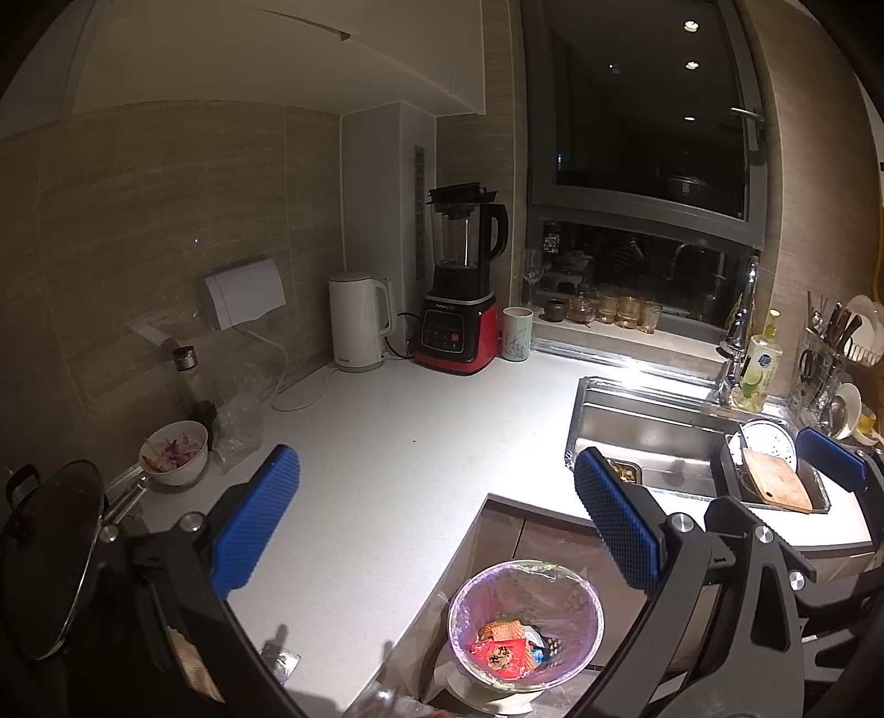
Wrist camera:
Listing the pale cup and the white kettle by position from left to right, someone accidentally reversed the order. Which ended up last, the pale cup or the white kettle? the white kettle
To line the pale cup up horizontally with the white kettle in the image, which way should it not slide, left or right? right
